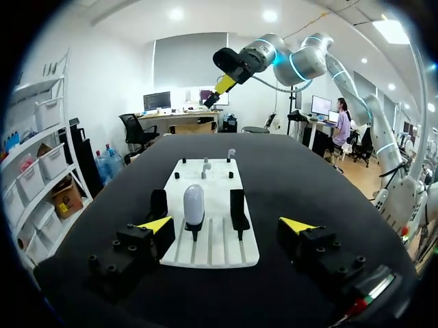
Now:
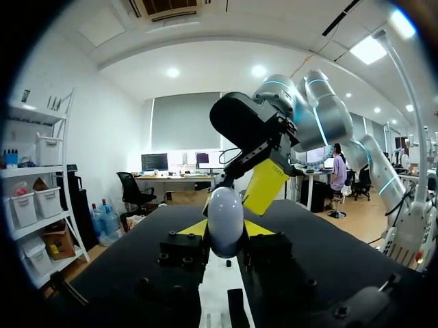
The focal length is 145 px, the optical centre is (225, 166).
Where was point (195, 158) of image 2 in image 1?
[199, 95]
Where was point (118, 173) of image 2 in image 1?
[120, 117]
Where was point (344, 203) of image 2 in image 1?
[343, 161]
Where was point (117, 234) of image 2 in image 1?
hidden
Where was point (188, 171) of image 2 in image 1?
[191, 108]
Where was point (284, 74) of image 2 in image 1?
[297, 23]
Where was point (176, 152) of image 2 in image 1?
[180, 90]
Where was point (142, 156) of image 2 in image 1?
[144, 96]
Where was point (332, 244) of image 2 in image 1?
[326, 177]
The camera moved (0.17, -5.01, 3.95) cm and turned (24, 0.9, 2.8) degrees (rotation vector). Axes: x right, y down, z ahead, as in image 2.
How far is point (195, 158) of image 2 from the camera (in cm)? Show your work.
In image 1: (199, 95)
Lens distortion: too large to triangulate
Depth by eye ≈ 275.4 cm
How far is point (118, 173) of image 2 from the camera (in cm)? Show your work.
In image 1: (120, 117)
Lens distortion: too large to triangulate
Depth by eye ≈ 180.7 cm
